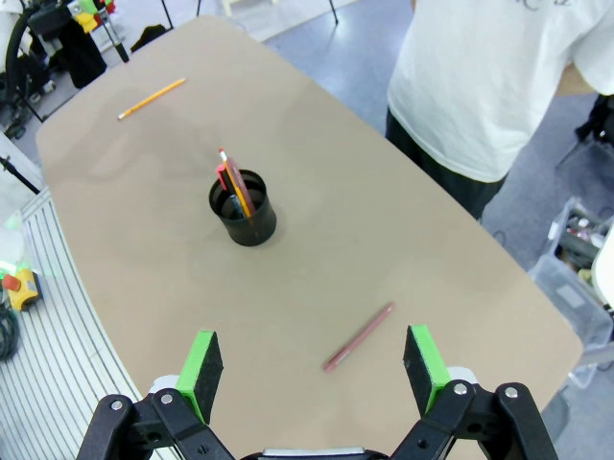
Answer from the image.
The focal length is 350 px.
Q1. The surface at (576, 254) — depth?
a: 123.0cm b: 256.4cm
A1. a: 123.0cm

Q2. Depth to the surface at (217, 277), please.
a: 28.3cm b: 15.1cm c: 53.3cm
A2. c: 53.3cm

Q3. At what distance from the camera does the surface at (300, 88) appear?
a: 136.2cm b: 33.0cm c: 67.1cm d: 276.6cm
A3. c: 67.1cm

